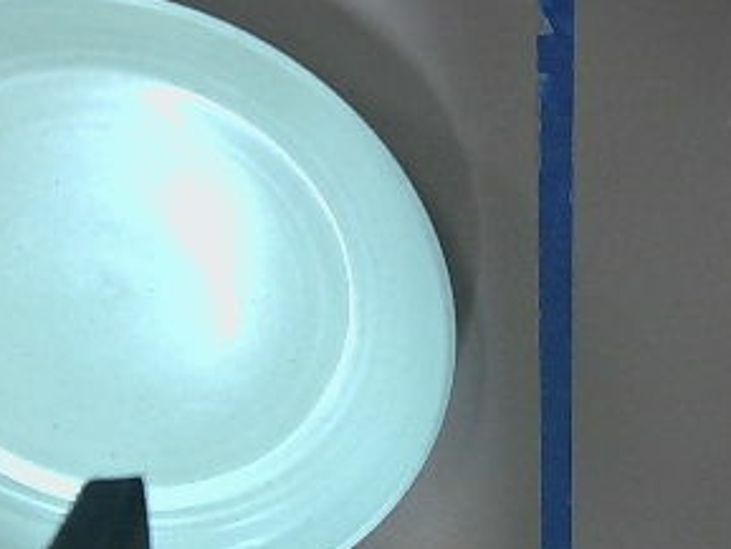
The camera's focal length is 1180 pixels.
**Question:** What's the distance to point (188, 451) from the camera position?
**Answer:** It's 0.366 m away.

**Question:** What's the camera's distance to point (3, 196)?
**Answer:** The depth is 0.329 m.

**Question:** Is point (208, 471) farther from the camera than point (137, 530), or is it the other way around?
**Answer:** My answer is point (208, 471).

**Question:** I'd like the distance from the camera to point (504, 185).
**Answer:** Estimated at 0.324 m.

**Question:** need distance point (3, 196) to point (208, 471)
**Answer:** I'd say 0.105 m.

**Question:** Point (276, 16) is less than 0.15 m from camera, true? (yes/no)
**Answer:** No

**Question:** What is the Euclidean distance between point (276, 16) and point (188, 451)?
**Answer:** 0.139 m or so.

